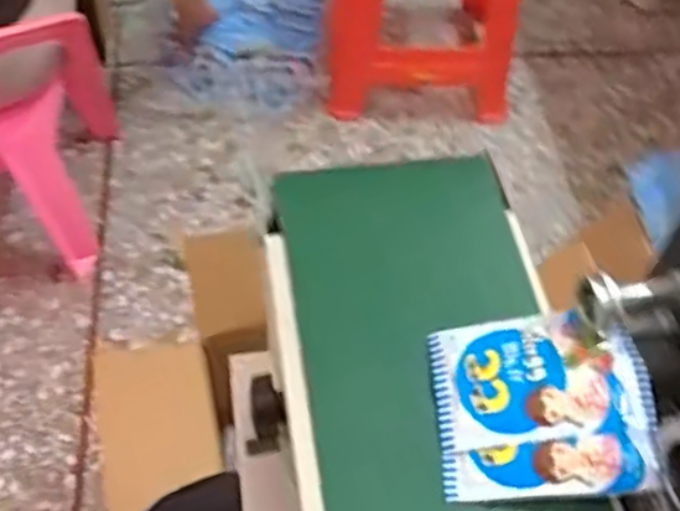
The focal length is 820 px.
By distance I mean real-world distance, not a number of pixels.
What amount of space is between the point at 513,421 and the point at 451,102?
1.37m

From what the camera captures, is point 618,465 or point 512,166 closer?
point 618,465

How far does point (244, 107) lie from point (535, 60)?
2.231ft

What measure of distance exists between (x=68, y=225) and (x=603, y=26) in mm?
1405

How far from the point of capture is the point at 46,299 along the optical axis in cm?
145.3

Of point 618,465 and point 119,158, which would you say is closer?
point 618,465

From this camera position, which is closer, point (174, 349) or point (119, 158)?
point (174, 349)

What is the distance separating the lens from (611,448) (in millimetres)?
390

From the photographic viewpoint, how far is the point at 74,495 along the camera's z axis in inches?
49.83

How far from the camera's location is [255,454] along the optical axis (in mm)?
550

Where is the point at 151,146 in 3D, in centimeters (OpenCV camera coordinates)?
(-39.3, -22.6, 172.5)

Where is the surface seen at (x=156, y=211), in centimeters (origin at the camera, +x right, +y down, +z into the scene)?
(-35.6, -8.6, 160.7)

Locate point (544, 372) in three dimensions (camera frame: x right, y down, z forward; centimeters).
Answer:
(10.3, 5.9, 41.2)

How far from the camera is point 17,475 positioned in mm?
1275

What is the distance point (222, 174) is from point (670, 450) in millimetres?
1418

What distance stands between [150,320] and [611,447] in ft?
3.79

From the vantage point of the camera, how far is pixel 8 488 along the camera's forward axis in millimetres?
1265

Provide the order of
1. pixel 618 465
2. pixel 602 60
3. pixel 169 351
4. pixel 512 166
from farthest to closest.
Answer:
pixel 602 60 > pixel 512 166 > pixel 169 351 > pixel 618 465

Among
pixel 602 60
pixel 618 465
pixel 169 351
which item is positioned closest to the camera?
pixel 618 465

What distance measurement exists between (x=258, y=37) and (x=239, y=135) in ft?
0.77

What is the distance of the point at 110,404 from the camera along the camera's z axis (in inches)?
53.15

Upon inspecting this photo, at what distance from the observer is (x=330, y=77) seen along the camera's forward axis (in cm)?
171.6

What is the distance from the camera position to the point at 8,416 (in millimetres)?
1331
